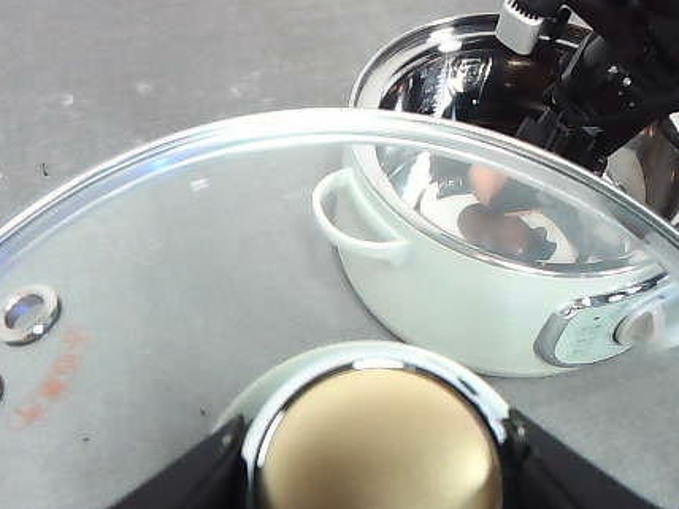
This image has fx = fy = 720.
### From where this photo was taken, how far away is the spot at [486, 441]? No need to be exact.
103 mm.

### does the lid at [175, 273] sit closer to the lens than the spot at [397, 267] does
Yes or no?
No.

### From this vantage point, how far off is the spot at [444, 419]? No need to be exact.
103 mm.

### The spot at [2, 157] — depth? No need to be exact.
603 mm.

